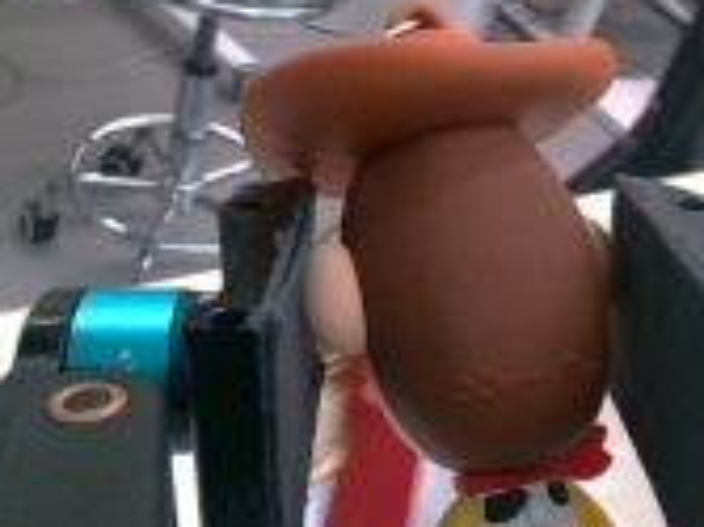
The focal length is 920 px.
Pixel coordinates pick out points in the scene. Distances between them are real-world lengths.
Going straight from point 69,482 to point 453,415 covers 4 centimetres.
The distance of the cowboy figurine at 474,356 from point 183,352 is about 3 centimetres.
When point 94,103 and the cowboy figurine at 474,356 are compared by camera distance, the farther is point 94,103.
